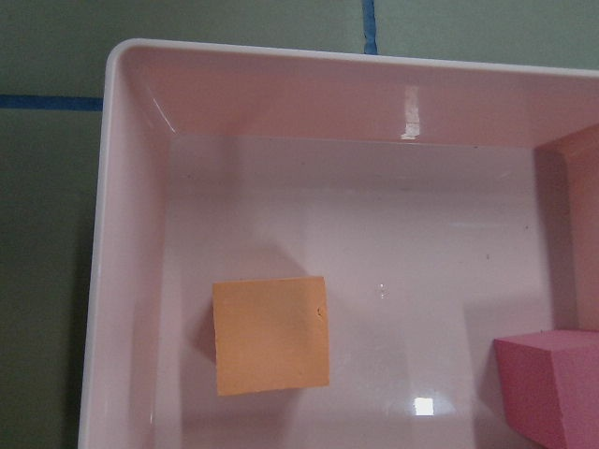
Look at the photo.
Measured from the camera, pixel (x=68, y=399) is 28.0 cm away.
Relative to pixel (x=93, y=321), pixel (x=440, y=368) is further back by 11.0 cm.
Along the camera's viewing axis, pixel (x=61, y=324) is 28.6 cm out.
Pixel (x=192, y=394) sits 28.9 cm from the camera.
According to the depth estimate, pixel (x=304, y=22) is 33.6 cm from the camera.
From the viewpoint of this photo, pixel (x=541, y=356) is 26.3 cm away.
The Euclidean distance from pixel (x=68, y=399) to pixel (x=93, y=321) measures 12.0 cm.
